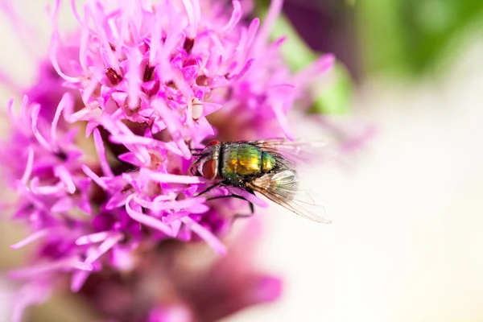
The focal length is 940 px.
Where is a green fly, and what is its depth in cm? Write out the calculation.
Location: (258, 171)
Edges: (194, 153), (329, 220)
Apparent size = √((329 − 194)² + (220 − 153)²) = 151 px
Actual size ≈ 1.1 cm
Distance from the camera = focal length × actual size / apparent size = 940 × 1.1 / 151 = 6.8 cm
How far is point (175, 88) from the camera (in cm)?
6.3
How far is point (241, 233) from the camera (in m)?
0.085
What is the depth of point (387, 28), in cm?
9.0
